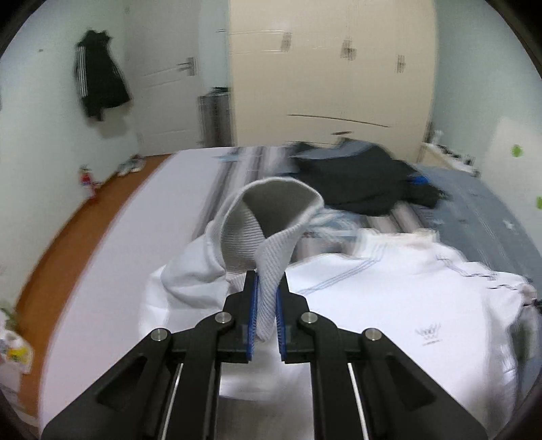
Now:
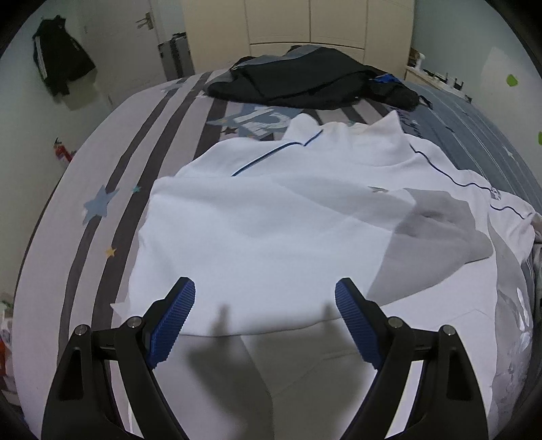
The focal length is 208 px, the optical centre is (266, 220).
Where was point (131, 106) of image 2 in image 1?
[186, 168]
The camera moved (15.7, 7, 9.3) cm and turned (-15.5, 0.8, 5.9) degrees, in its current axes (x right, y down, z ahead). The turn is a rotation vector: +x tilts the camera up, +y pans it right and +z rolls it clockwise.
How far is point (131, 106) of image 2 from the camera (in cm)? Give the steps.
Same point in image 1: (186, 168)
Lens distortion: too large to triangulate
Depth by eye ≈ 56.7 cm
